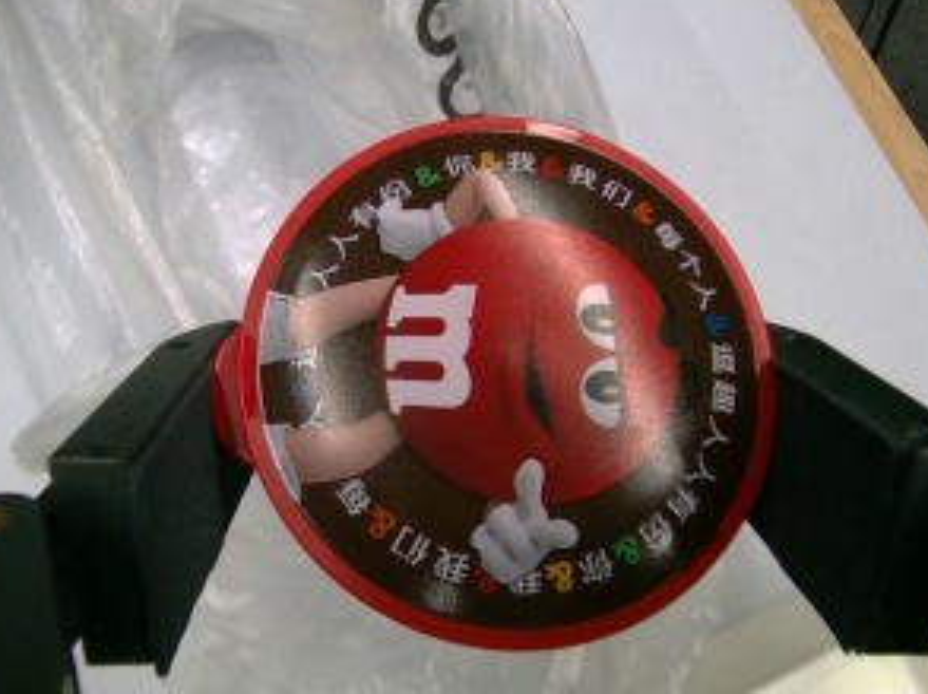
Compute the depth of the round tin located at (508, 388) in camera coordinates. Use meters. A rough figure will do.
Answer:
The round tin located at (508, 388) sits about 0.08 meters away.
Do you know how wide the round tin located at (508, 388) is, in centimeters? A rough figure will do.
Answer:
My estimate is 6 centimeters.
